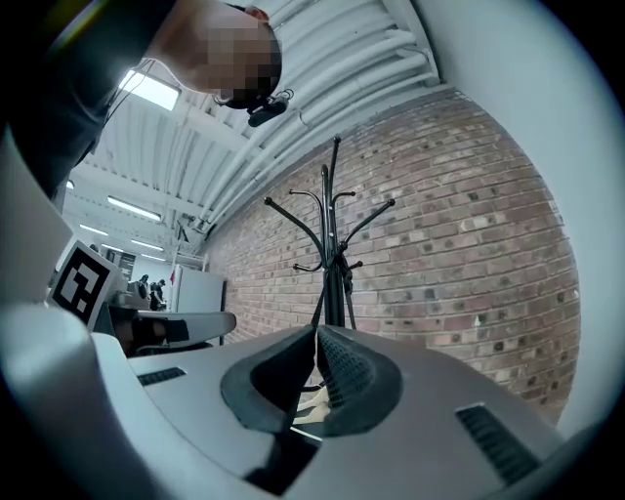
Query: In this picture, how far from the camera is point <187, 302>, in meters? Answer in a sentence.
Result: Seen from the camera, point <187, 302> lies at a depth of 1.217 meters.
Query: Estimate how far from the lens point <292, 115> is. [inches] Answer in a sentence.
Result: Measured from the camera, point <292, 115> is 41.1 inches away.
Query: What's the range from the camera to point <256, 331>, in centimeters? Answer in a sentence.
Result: Point <256, 331> appears at a camera distance of 104.6 centimeters.
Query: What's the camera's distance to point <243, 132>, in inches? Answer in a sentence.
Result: Along the camera's viewing axis, point <243, 132> is 50.4 inches out.
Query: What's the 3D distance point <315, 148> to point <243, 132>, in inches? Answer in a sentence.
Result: In the real scene, point <315, 148> and point <243, 132> are separated by 35.2 inches, point to point.
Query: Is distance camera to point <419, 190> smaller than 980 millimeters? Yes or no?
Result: yes
